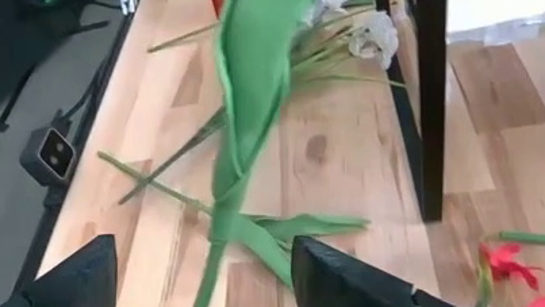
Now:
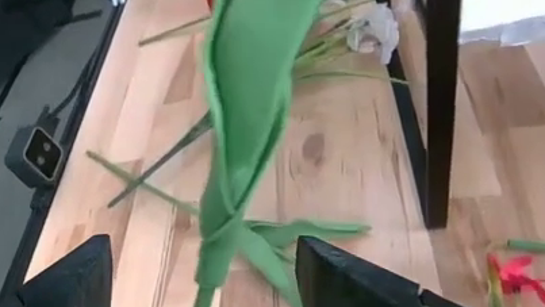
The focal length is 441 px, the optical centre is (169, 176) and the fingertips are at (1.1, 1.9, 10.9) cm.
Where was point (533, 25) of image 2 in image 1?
[513, 26]
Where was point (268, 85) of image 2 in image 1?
[270, 63]
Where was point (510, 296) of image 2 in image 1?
[500, 282]
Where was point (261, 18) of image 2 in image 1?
[265, 7]
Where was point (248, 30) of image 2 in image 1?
[258, 20]
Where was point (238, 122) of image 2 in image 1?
[250, 99]
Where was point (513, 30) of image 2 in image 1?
[495, 31]
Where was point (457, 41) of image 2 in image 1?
[445, 41]
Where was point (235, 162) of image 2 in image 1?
[243, 129]
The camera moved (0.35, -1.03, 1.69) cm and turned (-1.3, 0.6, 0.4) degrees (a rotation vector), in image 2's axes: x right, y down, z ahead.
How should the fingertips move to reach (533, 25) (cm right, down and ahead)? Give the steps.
In image 1: (513, 26)
Lens distortion: small
Without the rotation = (513, 26) rotated by (1.3, -0.6, -0.4) degrees = (507, 14)
Parallax in x = 507 - 533 = -26 px
Pixels from centre = 507 - 169 = 338 px
Depth = (focal length * move right - pixels from centre * move ahead) / parallax = (441 * 0.35 - 338 * 1.69) / (-26) = (154.35 - 571.22) / (-26) = -416.87 / (-26) = 16.0 cm
Right of the camera ≈ 13.4 cm
Down from the camera ≈ -5.6 cm
Offset = (right, down, depth) - fingertips = (13.4, -5.6, 16.0) - (1.1, 1.9, 10.9) = (12.3, -7.5, 5.1) cm
Is that point where the fingertips would close? no
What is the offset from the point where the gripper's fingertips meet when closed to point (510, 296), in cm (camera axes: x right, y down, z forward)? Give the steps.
In image 1: (500, 282)
Lens distortion: small
Without the rotation = (500, 282) rotated by (1.3, -0.6, -0.4) degrees = (492, 268)
Parallax in y = 268 - 296 = -28 px
Pixels from centre = 268 - 176 = 92 px
Depth = (focal length * move down - pixels from centre * move ahead) / parallax = (441 * (-1.03) - 92 * 1.69) / (-28) = (-454.23 - 155.48) / (-28) = -609.71 / (-28) = 21.8 cm
Right of the camera ≈ 17.1 cm
Down from the camera ≈ 6.1 cm
Offset = (right, down, depth) - fingertips = (17.1, 6.1, 21.8) - (1.1, 1.9, 10.9) = (16.0, 4.2, 10.9) cm
Is that point where the fingertips would close? no
